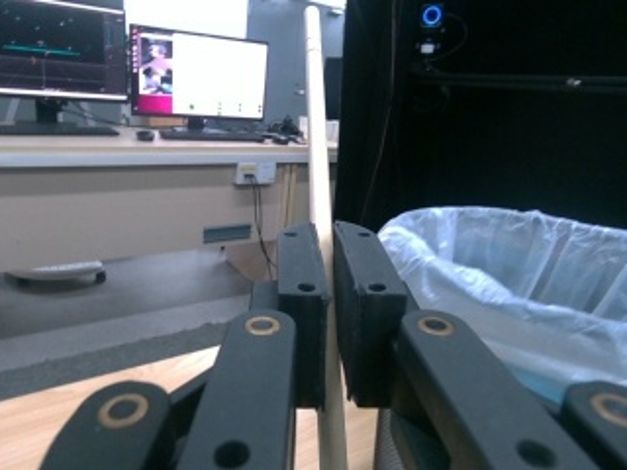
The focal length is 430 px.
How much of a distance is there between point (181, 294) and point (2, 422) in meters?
1.57

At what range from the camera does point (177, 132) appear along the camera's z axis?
1.78m

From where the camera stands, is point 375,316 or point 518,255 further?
point 518,255

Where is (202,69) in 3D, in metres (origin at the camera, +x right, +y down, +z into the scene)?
(-0.483, -0.722, 1.816)

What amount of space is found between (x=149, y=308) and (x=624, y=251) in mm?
1765

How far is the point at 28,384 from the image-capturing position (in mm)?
1279

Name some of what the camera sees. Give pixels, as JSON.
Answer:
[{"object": "chopstick", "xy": [316, 118]}]

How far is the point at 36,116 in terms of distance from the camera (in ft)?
5.34

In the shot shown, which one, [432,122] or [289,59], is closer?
[432,122]

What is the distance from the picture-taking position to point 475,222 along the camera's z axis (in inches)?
16.43

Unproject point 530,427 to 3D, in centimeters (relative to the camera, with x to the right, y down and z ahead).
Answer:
(2.5, 2.3, 5.2)

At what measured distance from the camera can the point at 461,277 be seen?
0.809ft

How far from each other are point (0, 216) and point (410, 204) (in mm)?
1437

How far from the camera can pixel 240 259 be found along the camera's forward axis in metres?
2.27

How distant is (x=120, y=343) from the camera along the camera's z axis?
5.068 feet

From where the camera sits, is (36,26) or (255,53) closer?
(36,26)

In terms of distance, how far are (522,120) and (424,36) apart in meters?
0.47

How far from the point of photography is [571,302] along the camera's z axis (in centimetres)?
39.8
